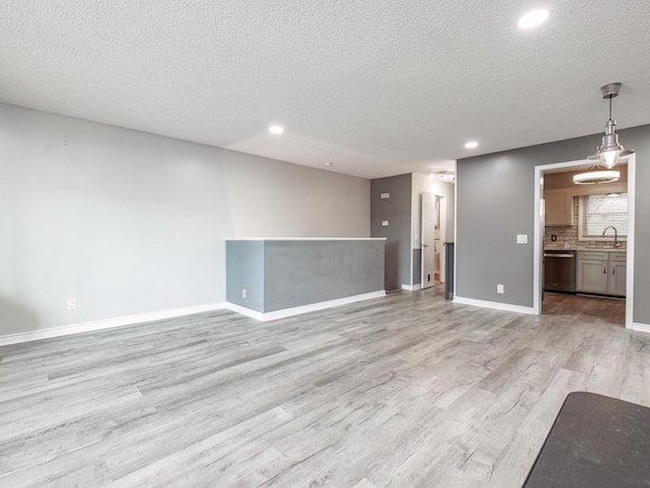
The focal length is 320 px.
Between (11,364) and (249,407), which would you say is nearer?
(249,407)

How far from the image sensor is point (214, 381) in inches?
99.9

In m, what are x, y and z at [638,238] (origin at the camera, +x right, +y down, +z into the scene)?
(3.86, -0.07, 3.89)

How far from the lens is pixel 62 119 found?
3668 millimetres

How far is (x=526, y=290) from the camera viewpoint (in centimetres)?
480

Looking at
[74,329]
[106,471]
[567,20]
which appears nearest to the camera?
[106,471]

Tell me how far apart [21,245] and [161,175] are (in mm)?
1704

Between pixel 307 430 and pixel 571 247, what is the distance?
7209 mm

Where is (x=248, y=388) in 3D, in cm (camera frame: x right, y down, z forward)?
(-58, 110, 242)

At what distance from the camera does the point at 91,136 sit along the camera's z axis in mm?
3850

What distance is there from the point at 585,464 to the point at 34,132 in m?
4.99

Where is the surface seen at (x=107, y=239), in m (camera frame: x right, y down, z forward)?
(-2.72, -0.06, 3.98)

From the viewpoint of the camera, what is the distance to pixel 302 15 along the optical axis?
201cm

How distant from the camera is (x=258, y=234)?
18.0ft

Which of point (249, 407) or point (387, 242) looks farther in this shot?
point (387, 242)

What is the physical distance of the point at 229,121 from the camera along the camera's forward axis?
151 inches

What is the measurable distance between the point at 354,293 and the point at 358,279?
0.83 ft

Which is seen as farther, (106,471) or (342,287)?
(342,287)

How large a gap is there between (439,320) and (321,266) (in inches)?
74.4

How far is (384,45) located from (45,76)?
291 cm

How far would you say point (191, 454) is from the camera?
1699 mm

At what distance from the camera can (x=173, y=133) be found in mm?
4272

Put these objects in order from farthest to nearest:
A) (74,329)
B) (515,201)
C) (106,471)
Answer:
1. (515,201)
2. (74,329)
3. (106,471)
